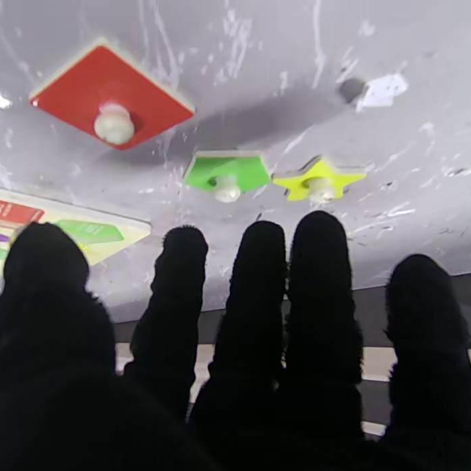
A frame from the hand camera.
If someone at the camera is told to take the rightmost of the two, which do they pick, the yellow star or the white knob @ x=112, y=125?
the yellow star

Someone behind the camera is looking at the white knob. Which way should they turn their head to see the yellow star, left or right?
right

